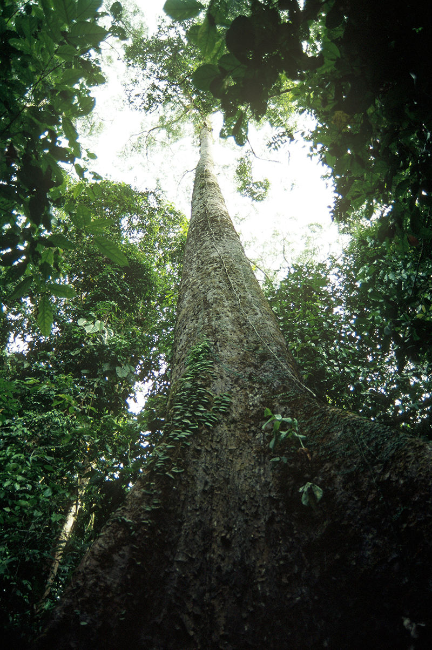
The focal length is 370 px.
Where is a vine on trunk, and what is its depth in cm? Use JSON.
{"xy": [189, 410], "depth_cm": 242.7}
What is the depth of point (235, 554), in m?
1.826
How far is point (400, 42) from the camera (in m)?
1.578
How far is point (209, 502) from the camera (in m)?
2.005
